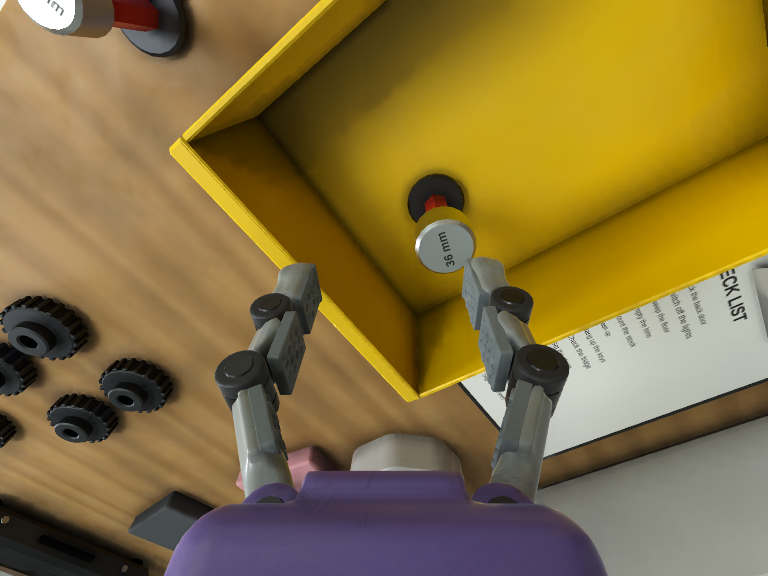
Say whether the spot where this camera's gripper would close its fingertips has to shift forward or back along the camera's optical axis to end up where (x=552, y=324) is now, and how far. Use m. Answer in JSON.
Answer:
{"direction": "forward", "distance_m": 0.106}

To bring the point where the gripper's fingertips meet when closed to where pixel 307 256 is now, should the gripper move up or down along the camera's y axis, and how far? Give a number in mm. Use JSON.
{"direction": "up", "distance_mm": 22}

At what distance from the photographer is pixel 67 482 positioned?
52.0cm

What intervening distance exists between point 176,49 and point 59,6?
80mm

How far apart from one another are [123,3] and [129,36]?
1.75 inches

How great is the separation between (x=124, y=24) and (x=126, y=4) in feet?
0.033

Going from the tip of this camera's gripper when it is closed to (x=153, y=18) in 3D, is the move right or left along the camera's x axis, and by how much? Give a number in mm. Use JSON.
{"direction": "left", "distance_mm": 142}

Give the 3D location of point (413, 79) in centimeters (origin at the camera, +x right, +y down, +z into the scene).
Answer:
(2.0, -13.9, 23.6)

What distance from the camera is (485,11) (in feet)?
0.705

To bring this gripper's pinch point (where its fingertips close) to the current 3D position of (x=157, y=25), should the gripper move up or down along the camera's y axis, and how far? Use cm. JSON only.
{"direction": "up", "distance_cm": 16.5}

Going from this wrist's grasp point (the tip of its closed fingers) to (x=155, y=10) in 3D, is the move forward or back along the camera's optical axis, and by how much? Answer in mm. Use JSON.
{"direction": "forward", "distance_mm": 85}

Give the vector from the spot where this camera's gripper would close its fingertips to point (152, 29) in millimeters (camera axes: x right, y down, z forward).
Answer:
(-147, -163, 91)

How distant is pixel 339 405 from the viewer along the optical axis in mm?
418

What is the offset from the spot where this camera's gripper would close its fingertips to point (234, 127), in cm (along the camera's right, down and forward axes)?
(-9.5, -10.1, 8.9)

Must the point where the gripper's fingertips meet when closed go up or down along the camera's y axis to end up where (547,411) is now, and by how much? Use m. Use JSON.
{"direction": "down", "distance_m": 0.027}

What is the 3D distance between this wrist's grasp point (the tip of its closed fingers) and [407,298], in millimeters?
202

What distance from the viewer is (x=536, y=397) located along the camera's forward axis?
0.269 feet

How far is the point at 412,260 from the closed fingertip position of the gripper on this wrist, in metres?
0.182

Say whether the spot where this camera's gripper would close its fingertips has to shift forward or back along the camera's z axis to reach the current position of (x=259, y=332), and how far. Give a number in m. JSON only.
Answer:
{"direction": "back", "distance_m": 0.022}

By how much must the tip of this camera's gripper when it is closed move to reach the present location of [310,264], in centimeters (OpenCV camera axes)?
(-3.0, -1.1, 0.3)
